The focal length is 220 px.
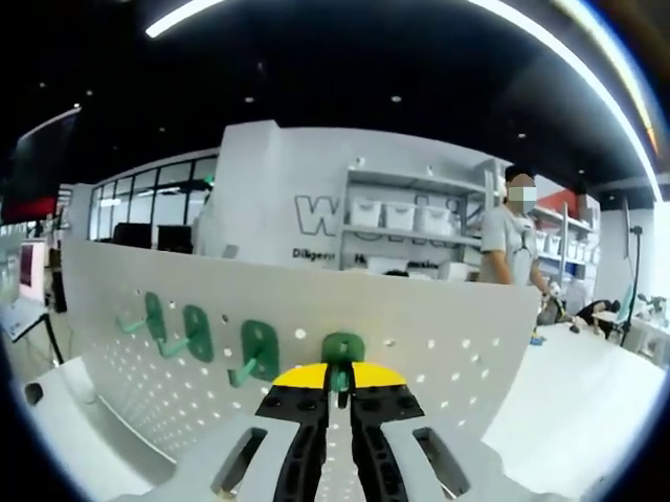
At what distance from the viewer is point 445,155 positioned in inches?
94.73

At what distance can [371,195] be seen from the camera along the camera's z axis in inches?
95.92

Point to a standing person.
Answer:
[510,246]

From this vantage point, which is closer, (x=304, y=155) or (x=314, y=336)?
(x=314, y=336)

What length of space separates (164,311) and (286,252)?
2552 millimetres

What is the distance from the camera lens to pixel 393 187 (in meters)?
2.410

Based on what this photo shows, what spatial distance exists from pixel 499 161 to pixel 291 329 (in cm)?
283.7

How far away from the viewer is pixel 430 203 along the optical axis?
2.439 m

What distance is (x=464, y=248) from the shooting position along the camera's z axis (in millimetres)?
2401

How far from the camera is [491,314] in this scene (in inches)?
4.48

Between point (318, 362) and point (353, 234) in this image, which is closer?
point (318, 362)

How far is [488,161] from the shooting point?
1984 millimetres

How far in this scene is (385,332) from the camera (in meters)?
0.119

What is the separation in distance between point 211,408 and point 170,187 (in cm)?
454.6

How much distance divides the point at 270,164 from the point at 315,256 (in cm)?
126.0

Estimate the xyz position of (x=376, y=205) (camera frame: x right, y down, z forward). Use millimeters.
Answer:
(332, -476, 1914)

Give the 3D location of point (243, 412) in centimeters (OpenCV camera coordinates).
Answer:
(-7.6, 12.2, 13.3)

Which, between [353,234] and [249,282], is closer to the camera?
[249,282]

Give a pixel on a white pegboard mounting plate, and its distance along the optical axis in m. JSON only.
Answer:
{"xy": [440, 345], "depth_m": 0.117}
